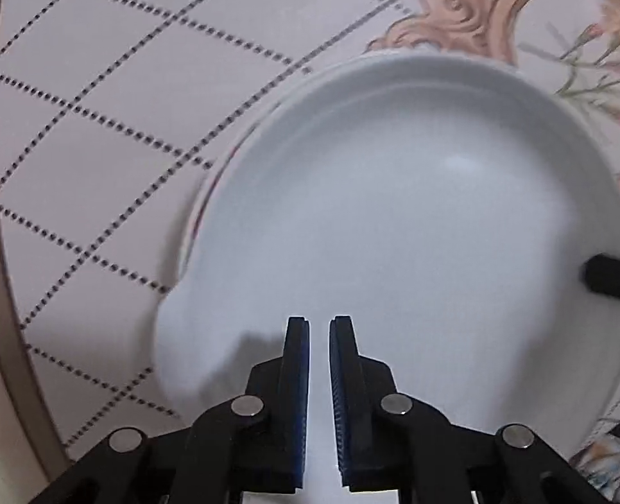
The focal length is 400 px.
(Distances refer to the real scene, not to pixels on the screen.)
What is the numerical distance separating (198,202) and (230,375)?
0.080 meters

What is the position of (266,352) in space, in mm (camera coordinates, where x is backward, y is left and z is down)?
(-154, 18, 40)

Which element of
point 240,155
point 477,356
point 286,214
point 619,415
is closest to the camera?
point 240,155

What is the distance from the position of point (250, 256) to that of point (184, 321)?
35 mm

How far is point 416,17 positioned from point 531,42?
80mm

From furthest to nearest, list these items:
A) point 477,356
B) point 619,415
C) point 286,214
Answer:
point 619,415
point 477,356
point 286,214

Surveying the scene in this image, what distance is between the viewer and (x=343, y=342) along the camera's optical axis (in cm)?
9.9

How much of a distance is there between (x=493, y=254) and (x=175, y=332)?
0.455ft

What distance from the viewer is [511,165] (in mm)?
155

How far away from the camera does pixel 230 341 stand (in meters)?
0.148

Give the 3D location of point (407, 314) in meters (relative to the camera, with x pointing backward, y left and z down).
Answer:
(-0.169, -0.043, 0.028)

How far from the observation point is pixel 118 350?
7.22 inches

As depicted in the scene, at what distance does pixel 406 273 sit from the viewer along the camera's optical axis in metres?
0.166

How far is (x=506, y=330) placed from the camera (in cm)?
16.9

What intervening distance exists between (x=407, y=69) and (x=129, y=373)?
0.638 ft

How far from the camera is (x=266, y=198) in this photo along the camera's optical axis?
0.144 metres

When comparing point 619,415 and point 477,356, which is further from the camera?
point 619,415

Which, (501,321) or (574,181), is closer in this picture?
(574,181)

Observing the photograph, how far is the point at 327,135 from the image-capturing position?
143 mm

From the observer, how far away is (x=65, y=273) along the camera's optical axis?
0.174 m

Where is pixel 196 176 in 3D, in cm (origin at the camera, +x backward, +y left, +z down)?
(-17.5, 5.3, -3.5)

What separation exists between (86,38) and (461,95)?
182mm

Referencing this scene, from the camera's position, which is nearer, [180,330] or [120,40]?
[180,330]
